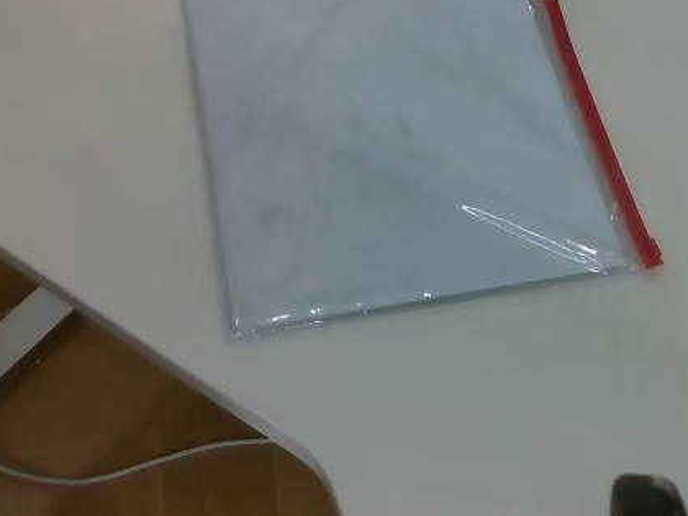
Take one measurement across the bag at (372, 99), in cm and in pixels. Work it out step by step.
Actual size ≈ 23.2 cm
Edges: (201, 129), (579, 65)
Size in the image = √((579 − 201)² + (129 − 65)²) = 383 px
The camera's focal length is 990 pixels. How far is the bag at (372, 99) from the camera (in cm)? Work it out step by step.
Distance = focal length × actual size / size in the image = 990 × 23.2 / 383 = 60.0 cm
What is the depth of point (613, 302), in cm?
54.1
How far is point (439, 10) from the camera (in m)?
0.641
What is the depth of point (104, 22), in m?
0.614
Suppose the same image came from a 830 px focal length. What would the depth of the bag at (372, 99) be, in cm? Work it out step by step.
Distance = focal length × actual size / size in the image = 830 × 23.2 / 383 = 50.3 cm
